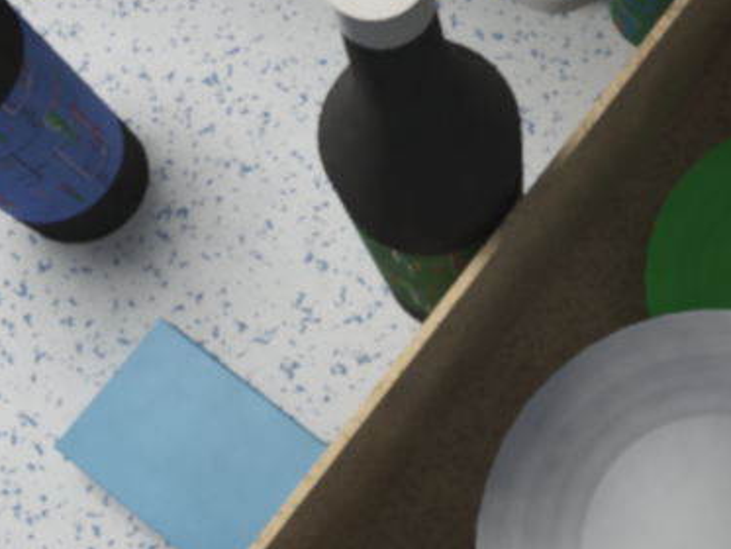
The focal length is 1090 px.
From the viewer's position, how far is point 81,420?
0.555m

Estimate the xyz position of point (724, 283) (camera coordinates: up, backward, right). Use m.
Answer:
(-0.004, -0.549, 0.186)

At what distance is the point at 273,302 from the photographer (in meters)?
0.591

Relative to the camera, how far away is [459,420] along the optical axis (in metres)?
0.557

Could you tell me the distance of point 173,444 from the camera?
54.5cm

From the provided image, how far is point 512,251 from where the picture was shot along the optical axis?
43.4 cm

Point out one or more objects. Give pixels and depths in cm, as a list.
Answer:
- box [191, 449]: 54.3 cm
- bottle [412, 118]: 35.0 cm

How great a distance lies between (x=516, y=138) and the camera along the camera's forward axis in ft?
1.287

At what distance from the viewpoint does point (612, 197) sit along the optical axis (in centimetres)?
57.2

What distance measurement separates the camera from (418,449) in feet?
1.800
